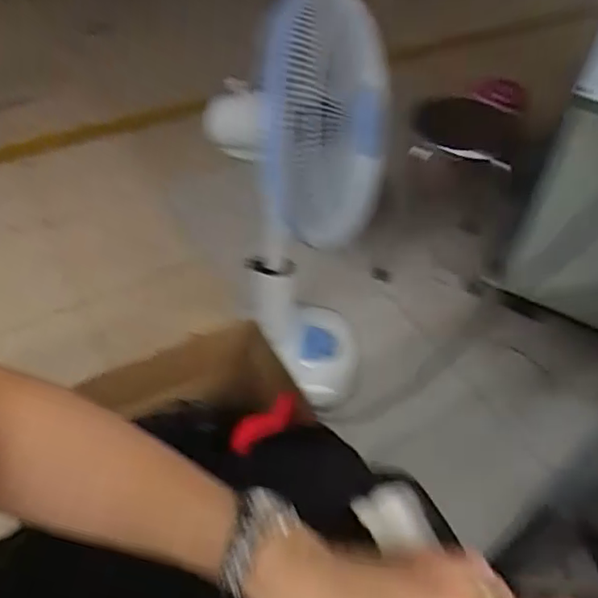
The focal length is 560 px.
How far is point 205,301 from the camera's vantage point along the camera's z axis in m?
1.403

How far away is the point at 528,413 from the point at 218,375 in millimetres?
829

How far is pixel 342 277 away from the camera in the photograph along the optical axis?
1.701 meters

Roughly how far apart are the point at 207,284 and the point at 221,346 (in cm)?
28.0

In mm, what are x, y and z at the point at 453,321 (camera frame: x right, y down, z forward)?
(450, 66, 1634)

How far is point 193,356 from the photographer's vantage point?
115.2 centimetres

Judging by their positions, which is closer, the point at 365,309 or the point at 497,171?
the point at 497,171

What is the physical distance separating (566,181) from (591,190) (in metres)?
0.080

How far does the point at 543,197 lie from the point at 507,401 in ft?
1.835

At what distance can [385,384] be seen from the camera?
163.8 cm

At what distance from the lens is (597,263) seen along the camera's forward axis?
138.5cm

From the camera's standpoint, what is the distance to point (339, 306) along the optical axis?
5.568ft

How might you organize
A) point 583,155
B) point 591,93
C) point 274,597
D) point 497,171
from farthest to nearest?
point 497,171
point 583,155
point 591,93
point 274,597

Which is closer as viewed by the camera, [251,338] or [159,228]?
[251,338]

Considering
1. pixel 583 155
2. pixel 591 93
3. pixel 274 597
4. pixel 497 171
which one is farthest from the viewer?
pixel 497 171

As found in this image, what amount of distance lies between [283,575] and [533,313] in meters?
1.428

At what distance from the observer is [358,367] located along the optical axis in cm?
166.0

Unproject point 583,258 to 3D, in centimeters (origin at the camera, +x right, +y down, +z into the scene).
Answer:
(72.0, -10.4, 141.0)

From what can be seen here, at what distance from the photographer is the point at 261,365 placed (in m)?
1.110

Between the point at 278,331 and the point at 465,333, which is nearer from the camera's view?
the point at 278,331

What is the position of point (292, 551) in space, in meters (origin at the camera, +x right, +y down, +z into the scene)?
(-0.003, 0.126, 0.286)

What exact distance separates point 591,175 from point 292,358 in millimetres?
835

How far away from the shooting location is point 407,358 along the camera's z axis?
1.639 meters
